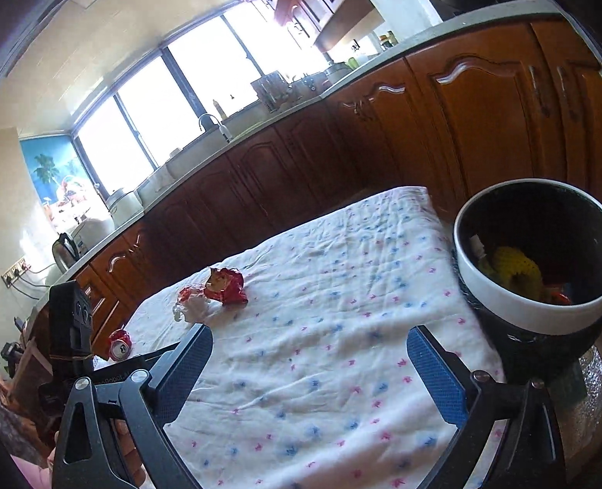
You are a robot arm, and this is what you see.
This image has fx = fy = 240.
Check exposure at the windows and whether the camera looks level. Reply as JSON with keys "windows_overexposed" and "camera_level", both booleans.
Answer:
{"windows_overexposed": true, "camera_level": false}
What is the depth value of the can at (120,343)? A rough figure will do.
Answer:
0.4 m
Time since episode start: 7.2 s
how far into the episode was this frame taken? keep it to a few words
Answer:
7.2 s in
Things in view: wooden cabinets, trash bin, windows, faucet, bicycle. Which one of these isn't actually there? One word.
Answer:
bicycle
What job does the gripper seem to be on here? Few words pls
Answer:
probably clearing trash off the table
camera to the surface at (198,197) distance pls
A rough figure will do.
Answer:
1.5 m
